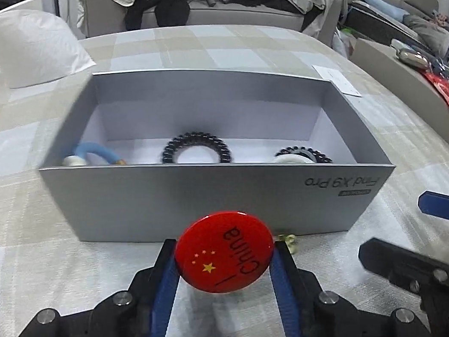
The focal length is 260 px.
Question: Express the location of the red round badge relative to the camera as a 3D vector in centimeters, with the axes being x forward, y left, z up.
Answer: (10.5, -0.1, -2.7)

